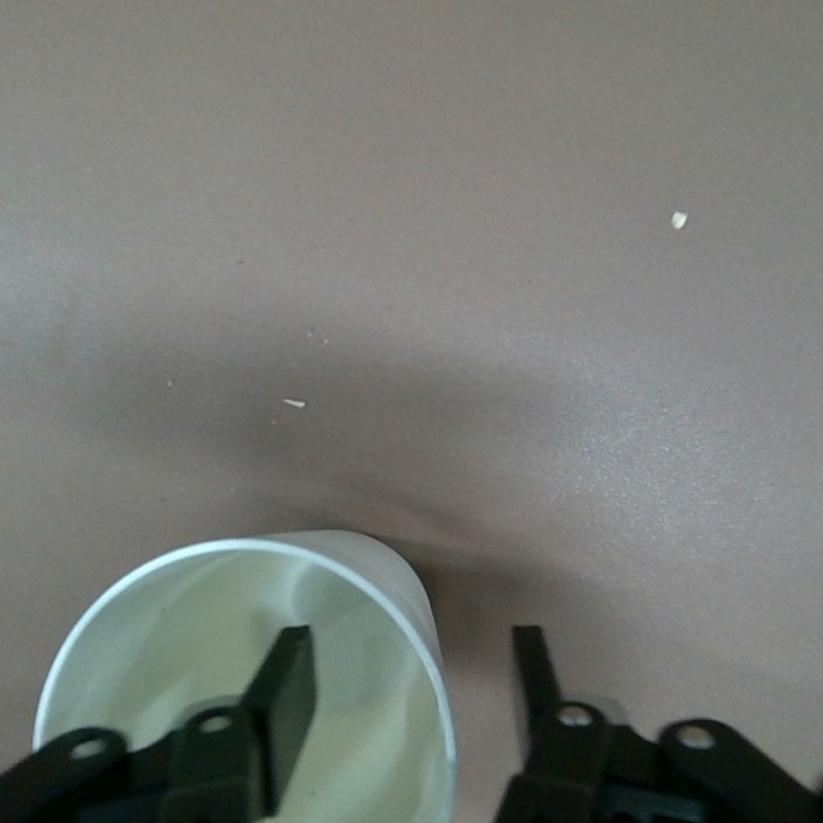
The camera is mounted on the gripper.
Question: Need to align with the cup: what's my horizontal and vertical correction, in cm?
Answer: Move 5.5 cm to the left and 0.8 cm up to align with the cup.

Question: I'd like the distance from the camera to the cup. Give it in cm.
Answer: The cup sits about 15.8 cm away.

